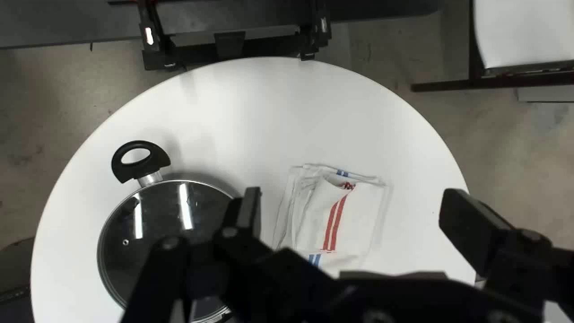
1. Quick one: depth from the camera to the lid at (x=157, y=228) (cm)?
~56.5 cm
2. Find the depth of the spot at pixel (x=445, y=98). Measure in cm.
~143.4 cm
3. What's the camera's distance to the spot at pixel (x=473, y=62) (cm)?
~107.1 cm
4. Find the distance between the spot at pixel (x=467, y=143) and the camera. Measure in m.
~1.489 m
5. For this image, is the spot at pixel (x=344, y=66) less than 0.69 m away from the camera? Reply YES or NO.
NO
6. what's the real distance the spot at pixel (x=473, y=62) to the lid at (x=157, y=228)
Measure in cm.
~106.4 cm
